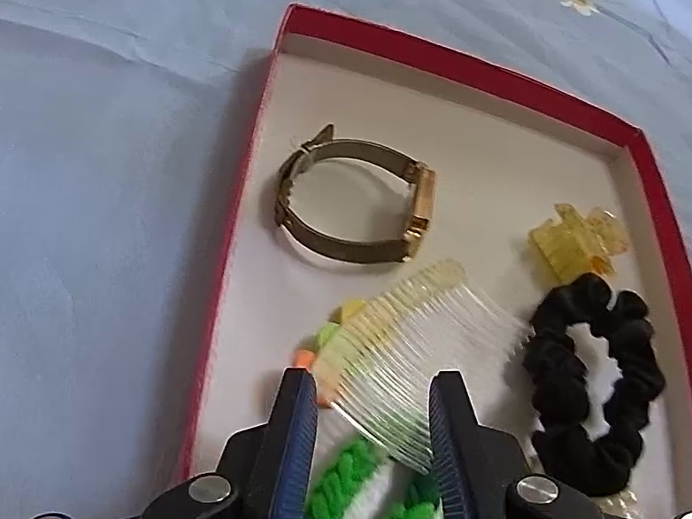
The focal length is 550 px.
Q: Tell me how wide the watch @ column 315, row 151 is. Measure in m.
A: 0.060 m
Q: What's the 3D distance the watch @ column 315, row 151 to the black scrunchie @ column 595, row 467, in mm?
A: 158 mm
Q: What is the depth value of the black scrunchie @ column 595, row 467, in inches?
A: 6.4 in
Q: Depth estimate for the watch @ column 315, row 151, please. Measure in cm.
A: 21.6 cm
